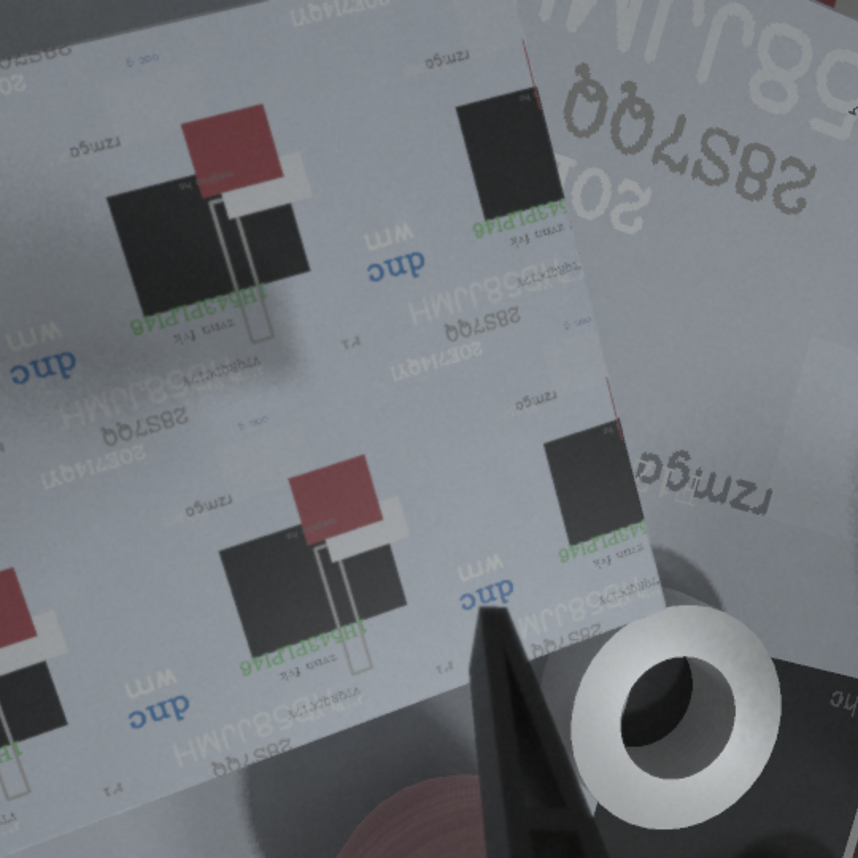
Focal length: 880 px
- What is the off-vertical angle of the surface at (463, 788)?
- 5°.
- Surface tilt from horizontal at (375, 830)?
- 84°.
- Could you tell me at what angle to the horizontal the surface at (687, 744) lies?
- 90°.
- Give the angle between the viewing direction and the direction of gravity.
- 17°.
